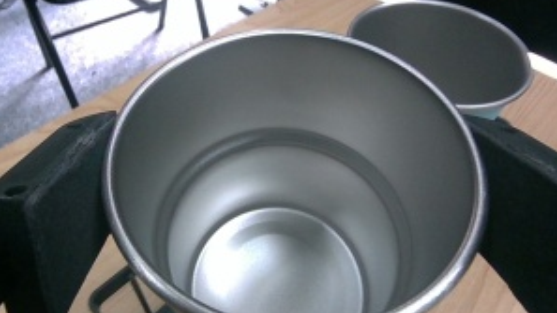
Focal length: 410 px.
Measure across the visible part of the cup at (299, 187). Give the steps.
Real size ≈ 7.2 cm
Opposite edges: (104, 187), (484, 187)
Size in pixels = 484 - 104 = 380 px
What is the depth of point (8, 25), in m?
1.547
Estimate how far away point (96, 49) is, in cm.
142.3
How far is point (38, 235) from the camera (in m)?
0.065
